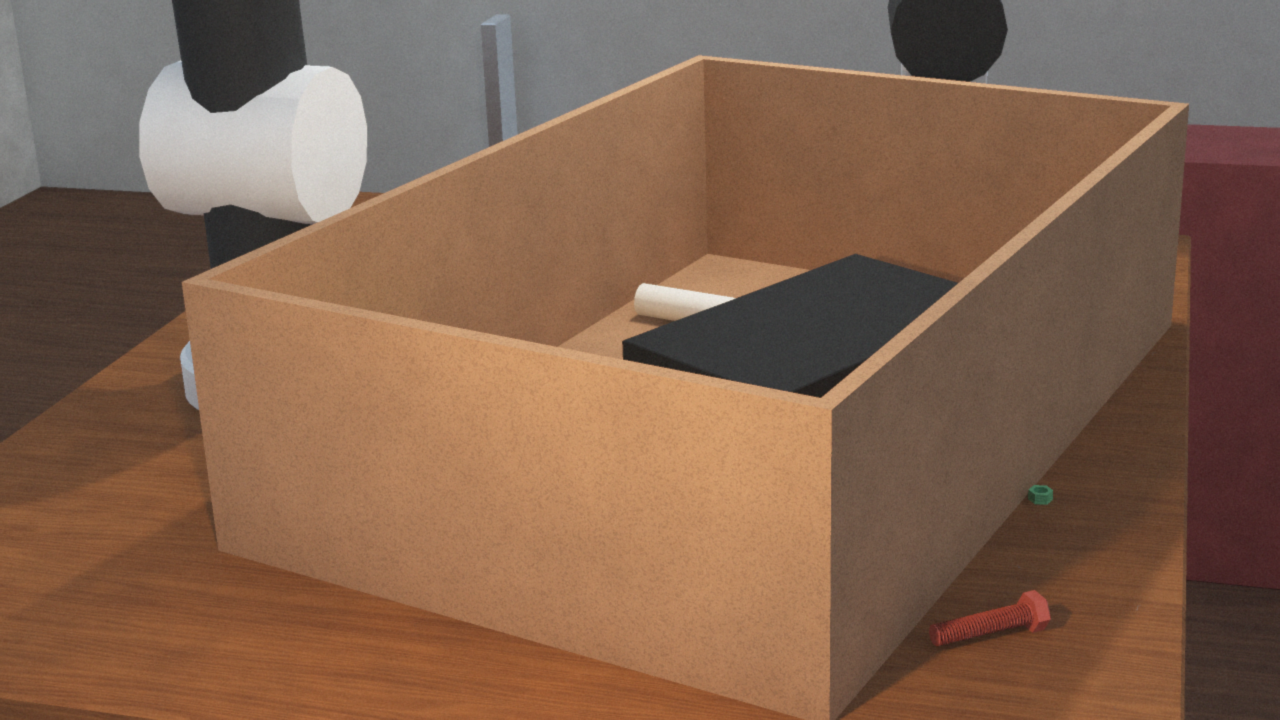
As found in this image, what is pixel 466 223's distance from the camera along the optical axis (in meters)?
1.24

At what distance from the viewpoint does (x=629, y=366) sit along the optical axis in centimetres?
89.2

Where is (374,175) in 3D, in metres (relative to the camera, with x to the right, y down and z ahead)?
(-0.684, -0.476, 4.729)

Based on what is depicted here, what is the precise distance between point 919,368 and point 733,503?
12.3cm

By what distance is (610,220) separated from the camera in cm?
140.5

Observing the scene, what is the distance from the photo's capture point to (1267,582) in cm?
277.6

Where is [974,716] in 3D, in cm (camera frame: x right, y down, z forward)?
(16.5, 17.6, 90.5)

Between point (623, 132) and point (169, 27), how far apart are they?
11.820ft

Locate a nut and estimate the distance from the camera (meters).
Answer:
(1040, 494), 1.110 meters

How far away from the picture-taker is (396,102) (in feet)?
15.21

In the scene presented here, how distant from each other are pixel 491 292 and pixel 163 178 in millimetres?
234

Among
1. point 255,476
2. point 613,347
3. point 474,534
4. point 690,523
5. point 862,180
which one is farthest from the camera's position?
point 862,180

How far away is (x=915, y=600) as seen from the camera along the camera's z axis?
38.56 inches

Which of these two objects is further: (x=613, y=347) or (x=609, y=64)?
(x=609, y=64)

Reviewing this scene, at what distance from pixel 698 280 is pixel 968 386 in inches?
20.46

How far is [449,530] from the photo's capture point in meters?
0.99

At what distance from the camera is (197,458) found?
1215 millimetres

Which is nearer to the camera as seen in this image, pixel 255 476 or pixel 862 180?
pixel 255 476
